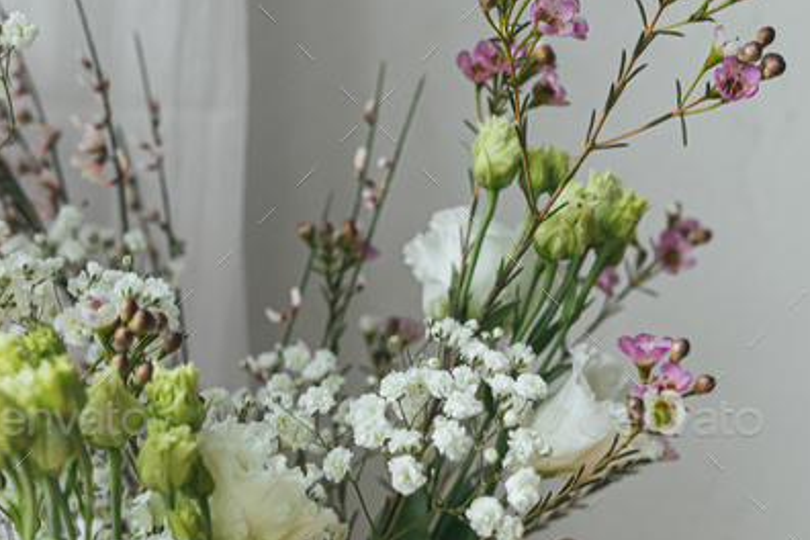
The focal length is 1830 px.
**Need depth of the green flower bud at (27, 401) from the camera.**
587 mm

